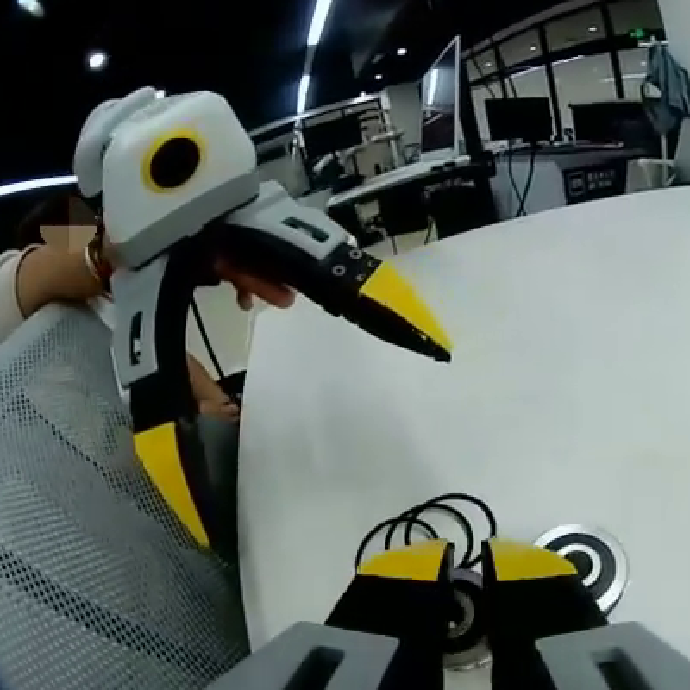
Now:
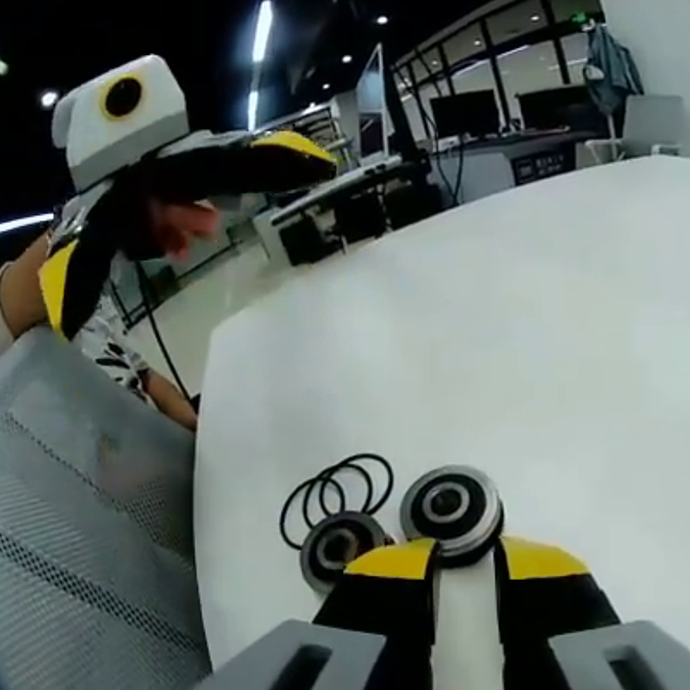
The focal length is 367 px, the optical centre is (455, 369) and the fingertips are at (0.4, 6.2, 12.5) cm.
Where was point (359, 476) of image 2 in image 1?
[453, 520]
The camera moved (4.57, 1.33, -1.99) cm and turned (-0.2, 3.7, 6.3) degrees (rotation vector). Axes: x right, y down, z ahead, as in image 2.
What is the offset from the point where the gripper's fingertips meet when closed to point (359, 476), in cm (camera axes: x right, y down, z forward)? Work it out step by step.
Match in image 1: (453, 520)
Lens distortion: small
Without the rotation = (453, 520) rotated by (0.2, -3.7, -6.3) degrees = (446, 519)
Disparity in x = 446 - 359 = 87 px
Pixels from centre = 446 - 455 = -9 px
Depth = (focal length * move right - pixels from centre * move ahead) / disparity = (367 * 4.57 - (-9) * (-1.99)) / 87 = (1677.19 - 17.91) / 87 = 1659.28 / 87 = 19.1 cm
Right of the camera: about -5.3 cm
Down from the camera: about 5.9 cm
From the fingertips = (right, down, depth) - fingertips = (-5.3, 5.9, 19.1) - (0.4, 6.2, 12.5) = (-5.7, -0.3, 6.6) cm
Between the fingers? no
